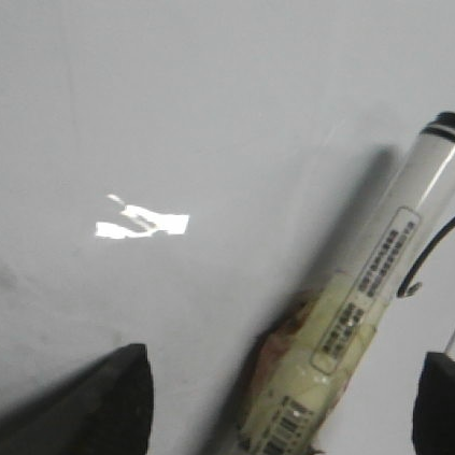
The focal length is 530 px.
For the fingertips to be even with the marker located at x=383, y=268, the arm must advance 1.4 cm.
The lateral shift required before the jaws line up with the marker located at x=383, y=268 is 2.3 cm to the right.
